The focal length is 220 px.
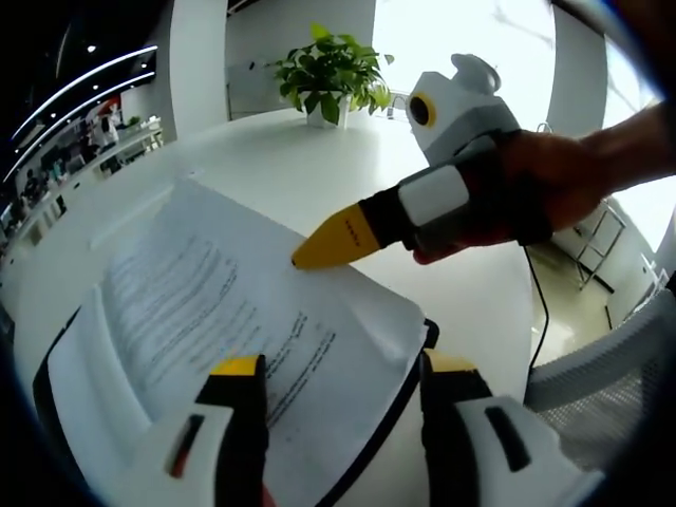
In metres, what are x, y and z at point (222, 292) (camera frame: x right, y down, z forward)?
(-0.095, 0.031, 0.159)

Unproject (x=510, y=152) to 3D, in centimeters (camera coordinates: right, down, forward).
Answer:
(10.0, -5.9, 9.3)

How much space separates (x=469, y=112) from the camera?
0.097m

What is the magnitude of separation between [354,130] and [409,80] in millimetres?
1741

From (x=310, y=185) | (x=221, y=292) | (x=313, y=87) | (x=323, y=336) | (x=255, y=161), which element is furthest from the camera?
(x=313, y=87)

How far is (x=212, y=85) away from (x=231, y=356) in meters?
3.005

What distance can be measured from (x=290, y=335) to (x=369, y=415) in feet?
0.237

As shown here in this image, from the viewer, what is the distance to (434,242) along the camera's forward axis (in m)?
0.113

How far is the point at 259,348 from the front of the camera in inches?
5.13

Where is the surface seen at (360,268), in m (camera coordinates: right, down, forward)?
(0.017, 0.014, 0.201)

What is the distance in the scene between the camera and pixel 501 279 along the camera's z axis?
0.650 ft

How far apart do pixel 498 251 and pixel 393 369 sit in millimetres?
211

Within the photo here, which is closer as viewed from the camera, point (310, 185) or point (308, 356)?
point (308, 356)

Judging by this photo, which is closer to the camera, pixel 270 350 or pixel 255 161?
pixel 270 350

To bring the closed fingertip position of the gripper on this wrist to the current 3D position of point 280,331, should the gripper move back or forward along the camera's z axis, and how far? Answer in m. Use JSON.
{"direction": "forward", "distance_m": 0.025}

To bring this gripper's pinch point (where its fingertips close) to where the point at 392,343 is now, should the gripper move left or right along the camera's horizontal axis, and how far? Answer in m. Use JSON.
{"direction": "right", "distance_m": 0.030}

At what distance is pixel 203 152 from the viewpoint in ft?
1.559

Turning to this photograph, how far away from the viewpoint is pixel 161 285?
154mm

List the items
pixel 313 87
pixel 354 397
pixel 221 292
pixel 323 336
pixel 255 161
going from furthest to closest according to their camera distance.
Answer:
pixel 313 87, pixel 255 161, pixel 221 292, pixel 323 336, pixel 354 397

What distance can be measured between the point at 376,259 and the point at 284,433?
16.6 cm

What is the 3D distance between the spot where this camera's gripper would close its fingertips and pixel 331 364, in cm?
1.7

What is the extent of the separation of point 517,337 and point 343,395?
0.535 ft

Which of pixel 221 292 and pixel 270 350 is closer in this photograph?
pixel 270 350

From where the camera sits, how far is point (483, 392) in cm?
6.5

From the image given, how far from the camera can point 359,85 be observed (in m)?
0.473

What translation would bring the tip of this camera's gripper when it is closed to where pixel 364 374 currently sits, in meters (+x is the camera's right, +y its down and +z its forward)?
(0.011, 0.016, 0.006)

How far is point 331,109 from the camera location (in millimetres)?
527
